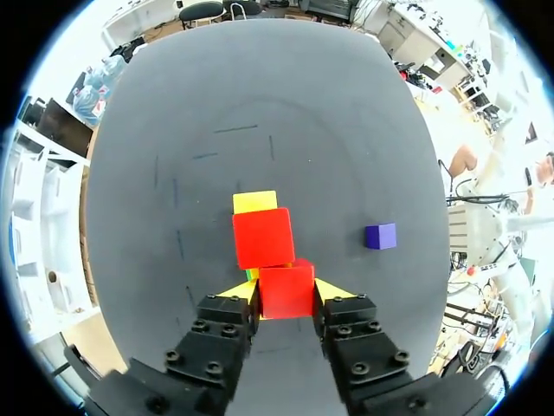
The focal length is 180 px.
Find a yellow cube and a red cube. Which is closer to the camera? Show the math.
Yellow cube: pixel (255, 201), depth ≈ 12.5 cm
Red cube: pixel (286, 289), depth ≈ 9.3 cm
Comparison: 9.3 < 12.5
Closer: red cube
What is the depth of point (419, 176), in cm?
25.6
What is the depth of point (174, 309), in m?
0.18
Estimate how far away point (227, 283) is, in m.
0.20
